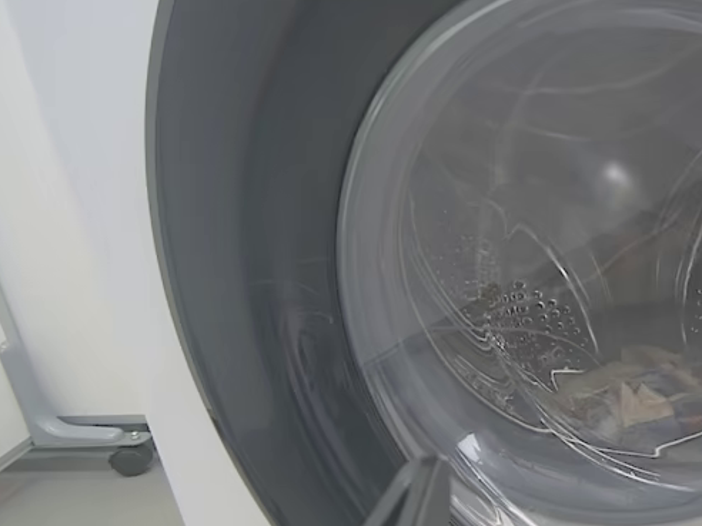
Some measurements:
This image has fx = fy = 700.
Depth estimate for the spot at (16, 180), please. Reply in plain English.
The camera sees the spot at (16, 180) at a depth of 112.9 centimetres.
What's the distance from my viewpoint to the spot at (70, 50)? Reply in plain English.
The spot at (70, 50) has a depth from the camera of 39.5 centimetres.
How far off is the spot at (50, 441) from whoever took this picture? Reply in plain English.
The distance between the lens and the spot at (50, 441) is 124.0 centimetres.
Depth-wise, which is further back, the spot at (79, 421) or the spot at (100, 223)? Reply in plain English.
Seen from the camera, of the spot at (79, 421) and the spot at (100, 223) the further one is the spot at (79, 421).
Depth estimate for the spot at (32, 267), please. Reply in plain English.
Relative to the camera, the spot at (32, 267) sits at a depth of 117.3 centimetres.
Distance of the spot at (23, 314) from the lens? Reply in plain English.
The z-distance from the camera to the spot at (23, 314) is 120.7 centimetres.
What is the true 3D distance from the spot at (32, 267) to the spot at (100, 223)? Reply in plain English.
From the spot at (32, 267) to the spot at (100, 223) it is 81.9 centimetres.
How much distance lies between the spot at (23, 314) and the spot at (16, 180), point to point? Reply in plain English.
From the spot at (23, 314) to the spot at (16, 180) it is 20.6 centimetres.
